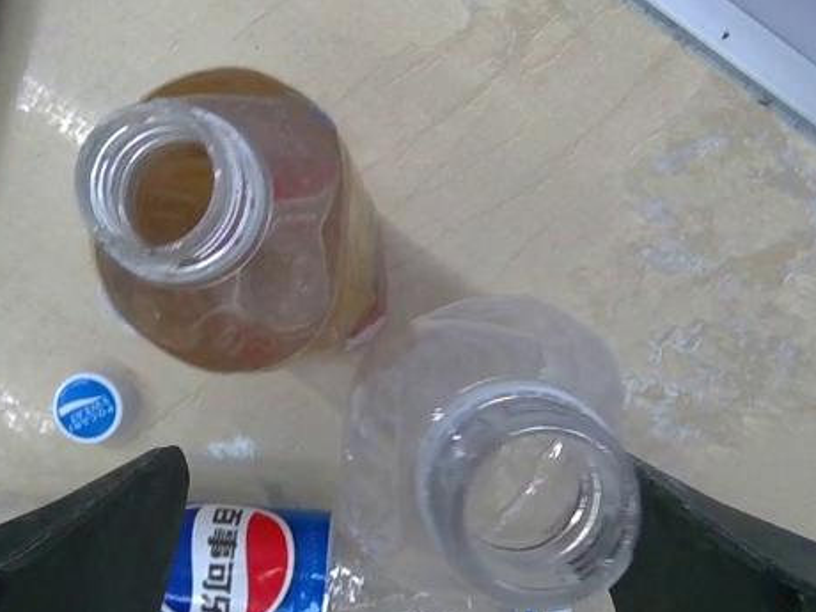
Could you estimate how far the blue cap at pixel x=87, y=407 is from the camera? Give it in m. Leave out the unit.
0.281
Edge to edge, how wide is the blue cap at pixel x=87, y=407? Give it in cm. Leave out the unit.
2.9
